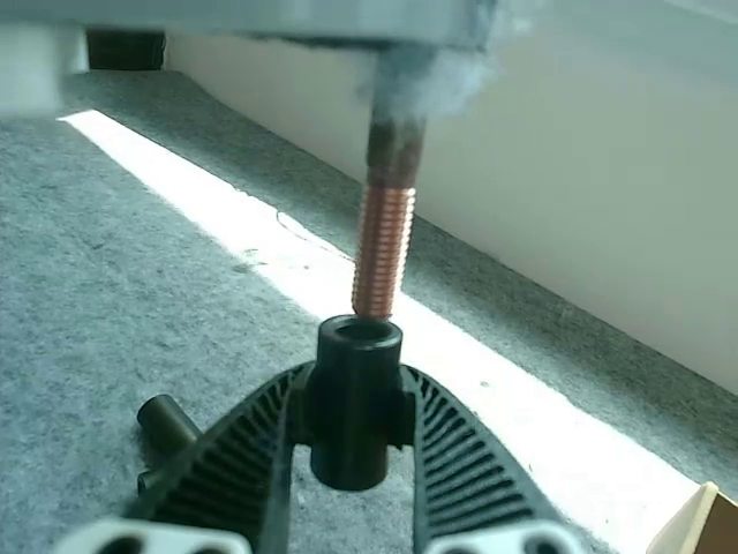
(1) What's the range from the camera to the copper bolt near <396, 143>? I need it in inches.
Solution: 4in
